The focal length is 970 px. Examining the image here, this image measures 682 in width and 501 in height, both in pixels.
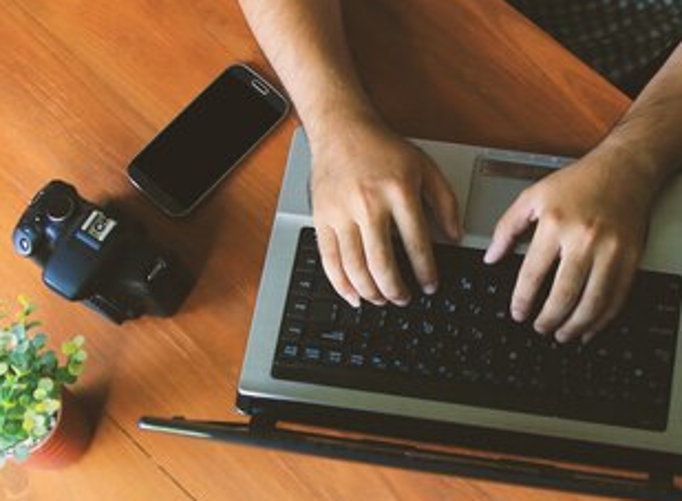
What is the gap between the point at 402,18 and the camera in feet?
3.21

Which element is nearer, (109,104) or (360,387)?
(360,387)

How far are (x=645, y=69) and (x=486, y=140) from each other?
0.38 meters

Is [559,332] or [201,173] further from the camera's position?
[201,173]

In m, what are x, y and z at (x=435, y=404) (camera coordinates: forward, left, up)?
(0.82, -0.08, -0.13)

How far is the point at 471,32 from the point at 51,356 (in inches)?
19.2

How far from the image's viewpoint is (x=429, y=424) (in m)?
0.83

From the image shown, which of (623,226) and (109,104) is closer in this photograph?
(623,226)

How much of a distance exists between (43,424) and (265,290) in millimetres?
215

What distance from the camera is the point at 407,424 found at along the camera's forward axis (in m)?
0.84

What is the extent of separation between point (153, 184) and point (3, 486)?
0.31 meters

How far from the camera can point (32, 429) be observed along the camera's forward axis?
834 millimetres

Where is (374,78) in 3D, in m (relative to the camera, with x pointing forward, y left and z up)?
(0.97, -0.03, 0.17)

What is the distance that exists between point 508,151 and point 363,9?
0.72ft

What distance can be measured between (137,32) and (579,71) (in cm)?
45

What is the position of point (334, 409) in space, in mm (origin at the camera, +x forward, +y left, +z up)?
(846, 5, -138)

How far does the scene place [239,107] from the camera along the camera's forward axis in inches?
38.4

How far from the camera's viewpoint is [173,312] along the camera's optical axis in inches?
36.4

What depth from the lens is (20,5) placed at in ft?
3.49

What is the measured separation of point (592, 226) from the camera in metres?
0.81

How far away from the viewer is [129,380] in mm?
927
